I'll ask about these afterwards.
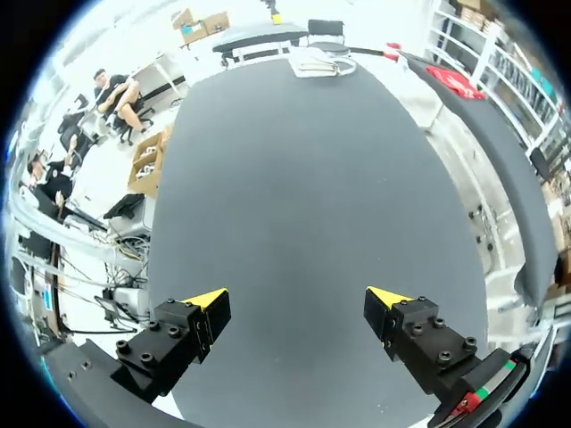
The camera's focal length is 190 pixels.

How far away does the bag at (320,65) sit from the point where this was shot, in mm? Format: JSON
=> {"value_mm": 452}
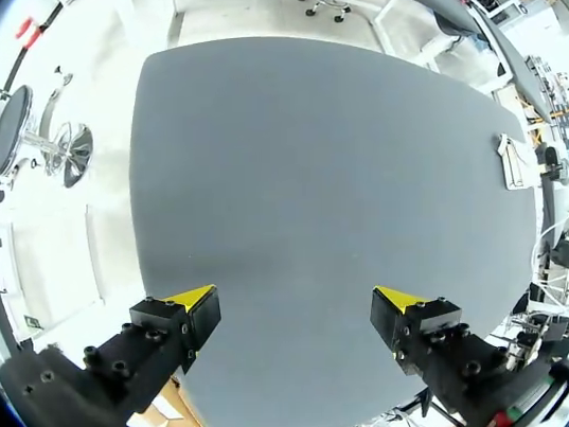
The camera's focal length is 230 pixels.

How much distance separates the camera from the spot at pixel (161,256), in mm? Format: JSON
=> {"value_mm": 235}
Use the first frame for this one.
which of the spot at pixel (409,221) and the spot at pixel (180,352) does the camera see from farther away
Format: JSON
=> {"value": "spot at pixel (409,221)"}
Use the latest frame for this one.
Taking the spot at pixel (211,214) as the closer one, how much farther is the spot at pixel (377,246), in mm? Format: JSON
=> {"value_mm": 39}
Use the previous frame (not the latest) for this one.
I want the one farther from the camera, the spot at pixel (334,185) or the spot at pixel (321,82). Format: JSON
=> {"value": "spot at pixel (321,82)"}
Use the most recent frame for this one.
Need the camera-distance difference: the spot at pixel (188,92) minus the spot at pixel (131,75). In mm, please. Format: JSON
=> {"value_mm": -659}
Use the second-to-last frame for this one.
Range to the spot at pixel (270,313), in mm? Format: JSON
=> {"value_mm": 257}
